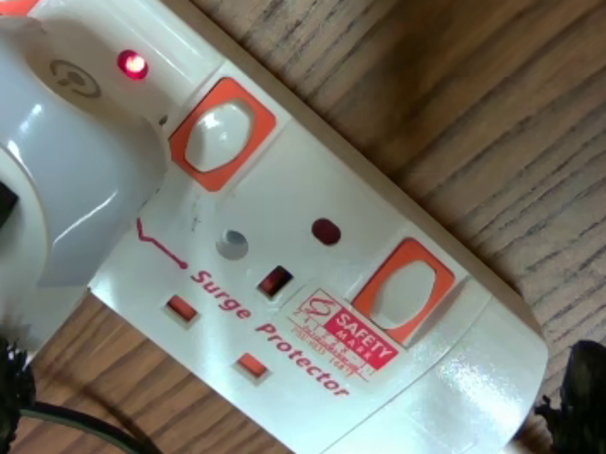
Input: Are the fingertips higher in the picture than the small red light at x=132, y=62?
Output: No.
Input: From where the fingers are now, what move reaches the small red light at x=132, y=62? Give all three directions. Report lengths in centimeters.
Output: Should be 3.4 centimetres left, 4.2 centimetres up and 4.1 centimetres forward.
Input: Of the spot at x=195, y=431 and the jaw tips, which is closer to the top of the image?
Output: The jaw tips are closer to the top edge than the spot at x=195, y=431.
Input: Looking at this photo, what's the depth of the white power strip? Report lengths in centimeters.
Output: The depth is 12.5 centimetres.
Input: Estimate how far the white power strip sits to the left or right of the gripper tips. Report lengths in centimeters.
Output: My estimate is 0.1 centimetres left.
